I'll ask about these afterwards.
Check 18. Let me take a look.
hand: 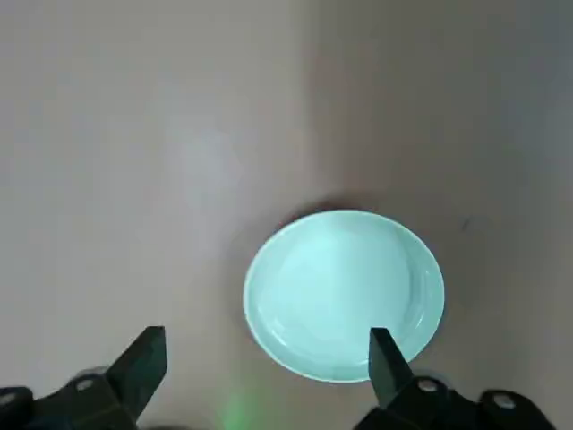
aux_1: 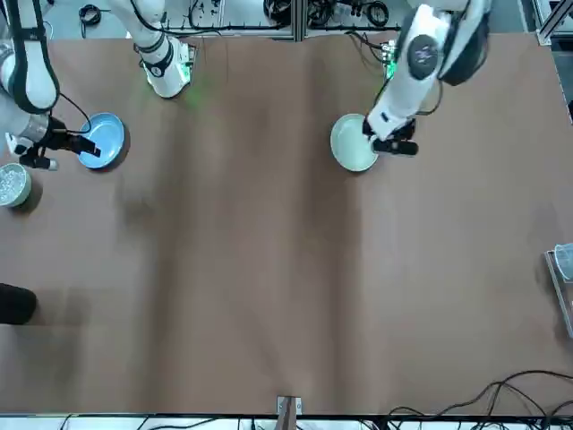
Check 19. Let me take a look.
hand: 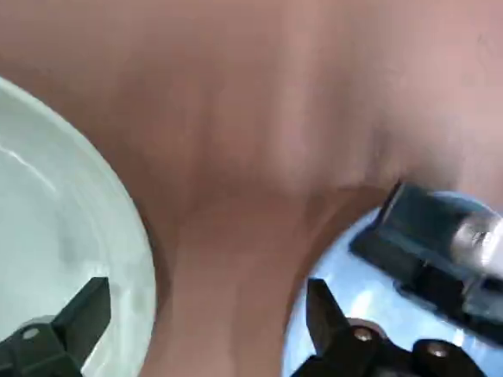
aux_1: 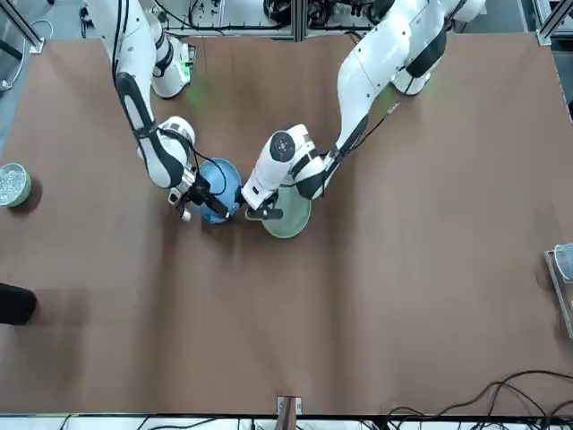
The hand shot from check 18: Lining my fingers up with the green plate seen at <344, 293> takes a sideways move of 2.5 in right.
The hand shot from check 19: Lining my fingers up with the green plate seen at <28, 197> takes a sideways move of 3.3 in left.
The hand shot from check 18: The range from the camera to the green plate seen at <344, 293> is 14.0 in.
